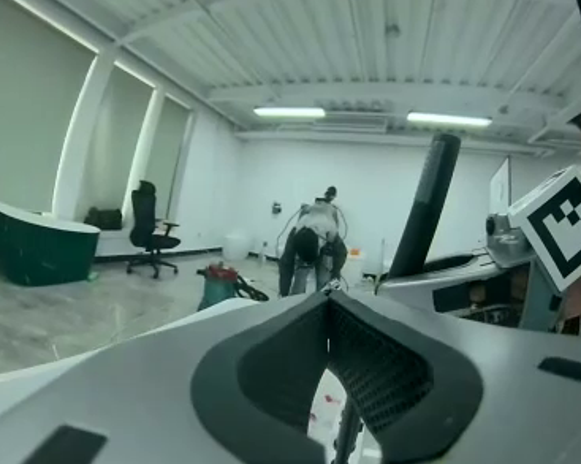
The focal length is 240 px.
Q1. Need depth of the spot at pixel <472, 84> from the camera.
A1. The camera is separated from the spot at pixel <472, 84> by 218 centimetres.

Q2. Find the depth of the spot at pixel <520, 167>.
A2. The spot at pixel <520, 167> lies at roughly 316 centimetres from the camera.

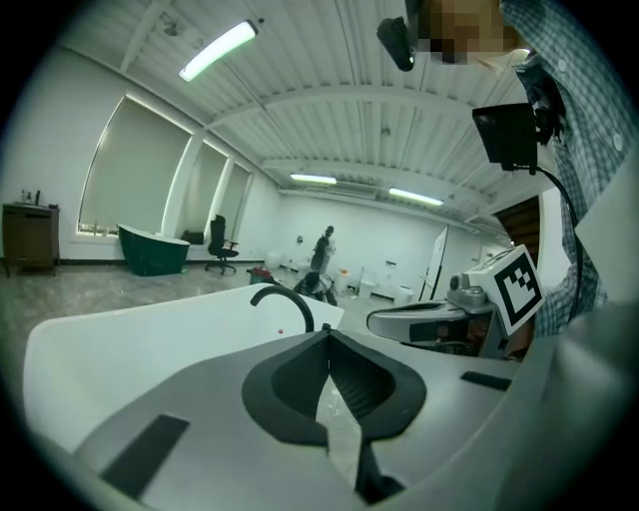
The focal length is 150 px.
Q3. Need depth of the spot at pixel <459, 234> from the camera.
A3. The camera is separated from the spot at pixel <459, 234> by 354 centimetres.

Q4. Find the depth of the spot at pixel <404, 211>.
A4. The spot at pixel <404, 211> lies at roughly 376 centimetres from the camera.

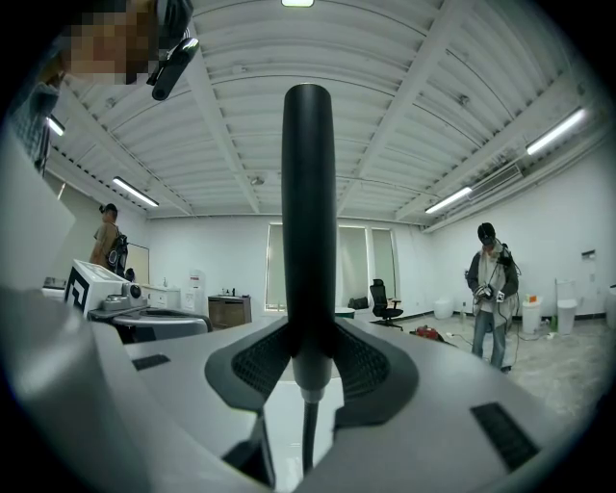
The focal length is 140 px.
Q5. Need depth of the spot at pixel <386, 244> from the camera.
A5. The camera is separated from the spot at pixel <386, 244> by 395 centimetres.

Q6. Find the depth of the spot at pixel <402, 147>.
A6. The spot at pixel <402, 147> lies at roughly 169 centimetres from the camera.

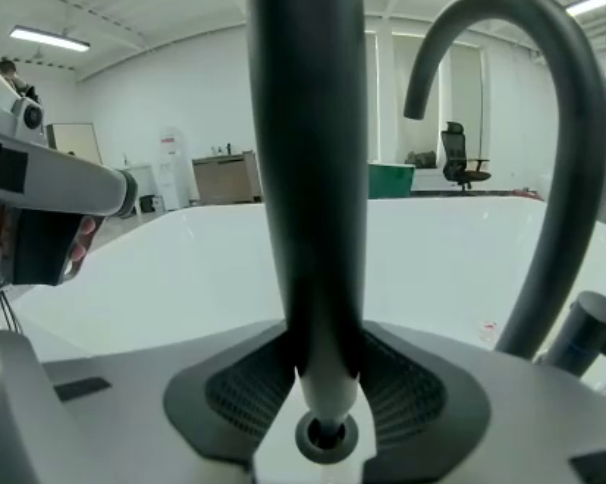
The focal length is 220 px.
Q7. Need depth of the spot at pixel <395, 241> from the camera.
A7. The camera is separated from the spot at pixel <395, 241> by 80 centimetres.

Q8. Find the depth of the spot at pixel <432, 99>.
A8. The spot at pixel <432, 99> lies at roughly 269 centimetres from the camera.

